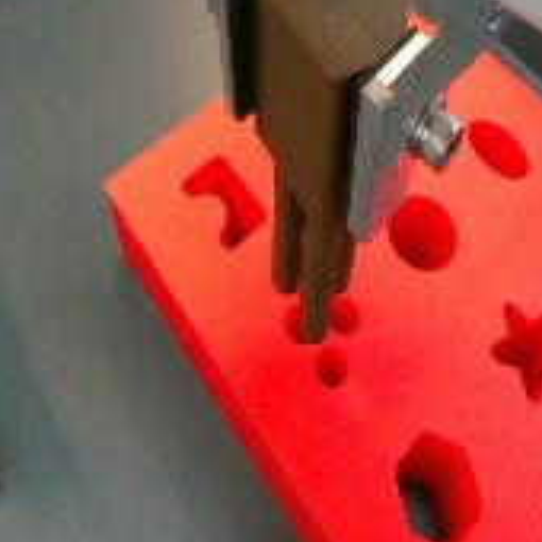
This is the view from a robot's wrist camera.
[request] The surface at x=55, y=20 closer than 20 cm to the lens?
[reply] no
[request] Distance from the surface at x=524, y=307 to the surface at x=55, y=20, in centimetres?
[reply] 36.0
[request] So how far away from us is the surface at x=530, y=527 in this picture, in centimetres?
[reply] 19.6
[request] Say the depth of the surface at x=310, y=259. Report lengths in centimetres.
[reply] 16.3
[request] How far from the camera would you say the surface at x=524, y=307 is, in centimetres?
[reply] 23.6
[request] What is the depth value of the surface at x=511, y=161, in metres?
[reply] 0.286
